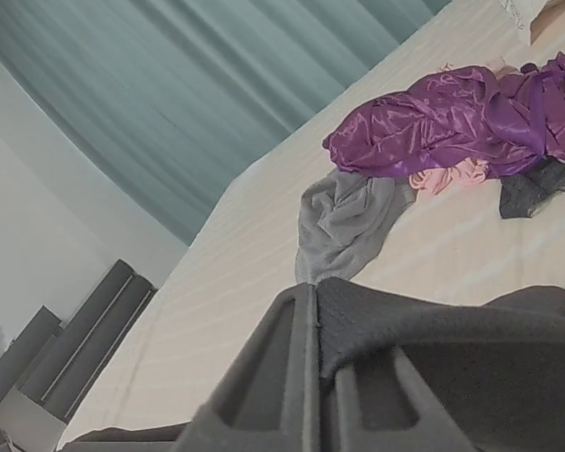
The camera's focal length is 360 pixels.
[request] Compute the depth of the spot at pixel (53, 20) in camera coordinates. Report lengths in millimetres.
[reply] 1968
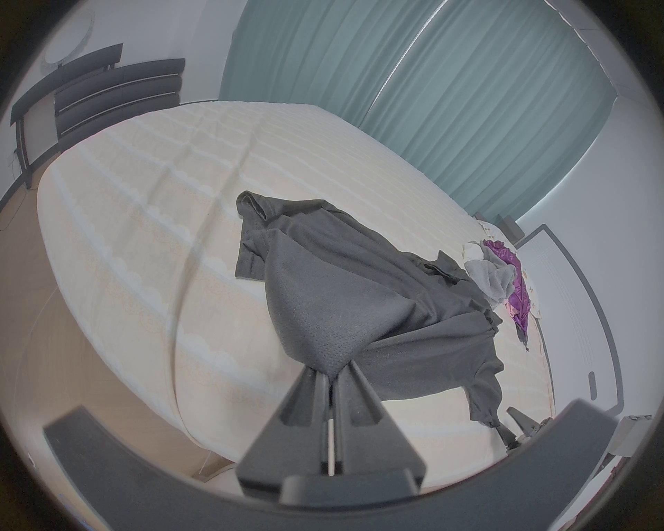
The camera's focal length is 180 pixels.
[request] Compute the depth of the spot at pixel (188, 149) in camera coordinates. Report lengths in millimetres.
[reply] 238
